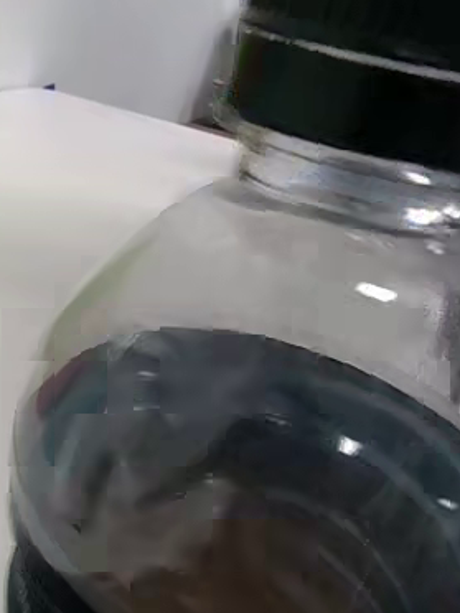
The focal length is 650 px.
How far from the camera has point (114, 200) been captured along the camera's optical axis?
0.569m

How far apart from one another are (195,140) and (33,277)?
1.710 feet

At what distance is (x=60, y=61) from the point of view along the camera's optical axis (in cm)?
100.6

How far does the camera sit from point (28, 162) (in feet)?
2.032

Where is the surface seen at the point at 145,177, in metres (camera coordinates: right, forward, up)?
(-0.086, 0.665, 0.130)

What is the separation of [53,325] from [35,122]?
0.499 m

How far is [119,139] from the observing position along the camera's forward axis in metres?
0.783

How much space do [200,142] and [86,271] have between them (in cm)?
48.9

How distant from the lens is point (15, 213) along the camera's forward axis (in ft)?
1.619

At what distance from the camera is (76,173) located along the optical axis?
0.619 metres

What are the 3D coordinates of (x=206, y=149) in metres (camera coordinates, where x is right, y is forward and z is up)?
(-0.030, 0.834, 0.196)

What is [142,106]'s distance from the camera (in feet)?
4.481

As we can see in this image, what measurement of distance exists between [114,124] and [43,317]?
0.559 m

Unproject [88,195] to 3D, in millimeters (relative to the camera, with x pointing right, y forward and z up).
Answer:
(-124, 569, 97)

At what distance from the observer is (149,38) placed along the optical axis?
1278mm

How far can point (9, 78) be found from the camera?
2.941ft
